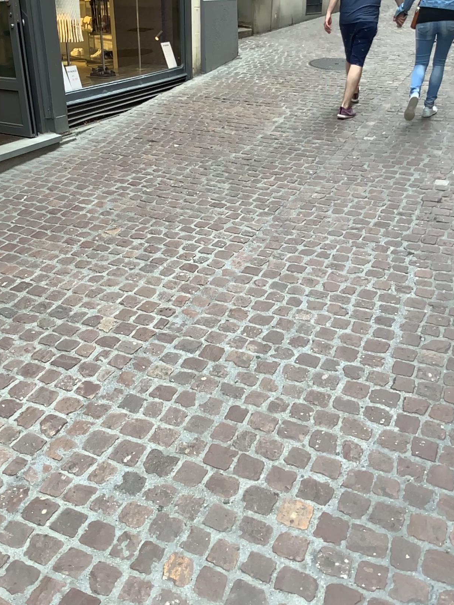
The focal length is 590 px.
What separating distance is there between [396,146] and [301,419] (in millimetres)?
3392

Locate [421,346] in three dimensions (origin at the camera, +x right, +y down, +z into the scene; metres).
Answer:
(0.84, 0.19, 2.58)

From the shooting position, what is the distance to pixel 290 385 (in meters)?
2.39

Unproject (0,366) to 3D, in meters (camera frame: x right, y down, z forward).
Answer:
(-0.97, 0.27, 2.54)

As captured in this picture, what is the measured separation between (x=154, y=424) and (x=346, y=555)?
0.83 m

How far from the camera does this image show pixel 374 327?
2720mm

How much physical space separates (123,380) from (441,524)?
4.26ft

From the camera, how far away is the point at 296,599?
163 centimetres

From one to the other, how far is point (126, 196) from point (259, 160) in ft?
4.00

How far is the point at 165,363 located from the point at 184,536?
0.88 meters

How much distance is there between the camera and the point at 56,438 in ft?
7.12

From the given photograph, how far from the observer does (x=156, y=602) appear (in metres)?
1.62

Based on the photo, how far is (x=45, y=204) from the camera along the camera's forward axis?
4026 mm

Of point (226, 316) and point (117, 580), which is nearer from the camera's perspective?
point (117, 580)

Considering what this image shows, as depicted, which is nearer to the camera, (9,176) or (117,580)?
(117,580)

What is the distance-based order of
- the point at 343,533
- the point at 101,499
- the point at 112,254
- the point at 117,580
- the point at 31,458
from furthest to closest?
the point at 112,254
the point at 31,458
the point at 101,499
the point at 343,533
the point at 117,580

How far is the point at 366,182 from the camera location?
428 cm

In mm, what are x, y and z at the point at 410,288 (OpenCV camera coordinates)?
(928, -73, 3009)

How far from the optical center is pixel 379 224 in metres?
3.69

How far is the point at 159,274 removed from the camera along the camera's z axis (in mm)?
3196

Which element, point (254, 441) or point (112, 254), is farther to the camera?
point (112, 254)

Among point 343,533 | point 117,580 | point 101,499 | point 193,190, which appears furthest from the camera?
point 193,190

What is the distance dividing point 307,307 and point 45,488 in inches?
57.9
